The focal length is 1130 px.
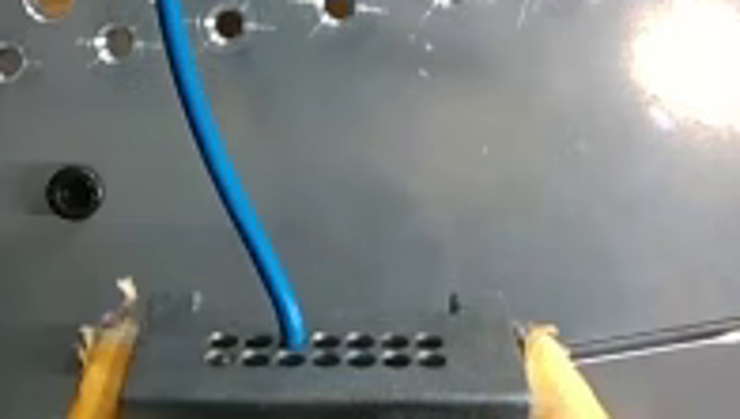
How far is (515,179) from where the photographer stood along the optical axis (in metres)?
0.21

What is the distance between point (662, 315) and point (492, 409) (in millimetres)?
110

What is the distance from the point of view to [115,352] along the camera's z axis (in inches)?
4.94

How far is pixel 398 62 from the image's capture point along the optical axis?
20.3 centimetres

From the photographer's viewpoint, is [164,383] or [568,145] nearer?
[164,383]

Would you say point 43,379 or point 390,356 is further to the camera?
point 43,379

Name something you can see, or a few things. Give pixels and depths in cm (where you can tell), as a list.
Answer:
- connector [322, 386]: 11.3 cm
- cable [198, 92]

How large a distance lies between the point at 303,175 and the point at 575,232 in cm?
5.1

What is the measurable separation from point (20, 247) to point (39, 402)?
0.03 meters

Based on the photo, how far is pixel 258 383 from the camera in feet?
0.37

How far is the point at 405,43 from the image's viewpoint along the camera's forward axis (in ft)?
0.67

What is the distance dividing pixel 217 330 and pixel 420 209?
0.09m

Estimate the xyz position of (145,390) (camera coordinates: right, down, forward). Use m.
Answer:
(-0.022, 0.018, 0.112)

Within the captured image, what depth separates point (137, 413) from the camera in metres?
0.11

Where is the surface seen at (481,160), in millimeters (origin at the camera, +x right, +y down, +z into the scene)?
(20, -9, 207)

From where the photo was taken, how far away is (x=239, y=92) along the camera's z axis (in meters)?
0.20

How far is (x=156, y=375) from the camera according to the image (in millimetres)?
114
